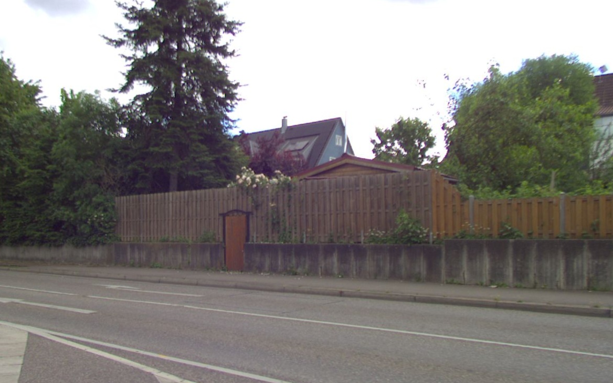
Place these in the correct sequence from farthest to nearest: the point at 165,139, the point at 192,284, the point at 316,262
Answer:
the point at 165,139 → the point at 316,262 → the point at 192,284

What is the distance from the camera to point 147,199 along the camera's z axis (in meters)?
19.8

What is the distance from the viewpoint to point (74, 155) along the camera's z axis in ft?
70.6

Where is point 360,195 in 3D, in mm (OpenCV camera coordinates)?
(1449, 132, 14831)

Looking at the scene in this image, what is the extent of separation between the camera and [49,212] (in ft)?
72.2

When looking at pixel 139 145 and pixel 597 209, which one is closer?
pixel 597 209

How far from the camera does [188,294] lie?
12.7m

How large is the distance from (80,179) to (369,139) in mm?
12280

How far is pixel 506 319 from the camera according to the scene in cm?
889

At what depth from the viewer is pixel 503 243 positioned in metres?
12.6

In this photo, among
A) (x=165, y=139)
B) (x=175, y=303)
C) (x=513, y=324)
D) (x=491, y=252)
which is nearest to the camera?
(x=513, y=324)

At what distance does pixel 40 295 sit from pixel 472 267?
10.9 m

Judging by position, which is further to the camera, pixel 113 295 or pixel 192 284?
pixel 192 284

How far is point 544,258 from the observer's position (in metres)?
12.1

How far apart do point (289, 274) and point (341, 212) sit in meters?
2.43

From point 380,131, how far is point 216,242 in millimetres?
8330

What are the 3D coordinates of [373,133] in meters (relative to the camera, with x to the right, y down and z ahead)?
(2.69, -2.27, 22.28)

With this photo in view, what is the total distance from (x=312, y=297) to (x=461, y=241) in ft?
13.2

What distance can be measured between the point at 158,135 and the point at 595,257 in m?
14.6

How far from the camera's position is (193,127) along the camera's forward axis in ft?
67.4

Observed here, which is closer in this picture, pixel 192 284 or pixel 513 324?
pixel 513 324

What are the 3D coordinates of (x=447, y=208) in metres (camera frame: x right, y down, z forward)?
(3.43, 0.43, 13.56)

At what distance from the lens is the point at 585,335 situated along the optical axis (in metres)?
7.47
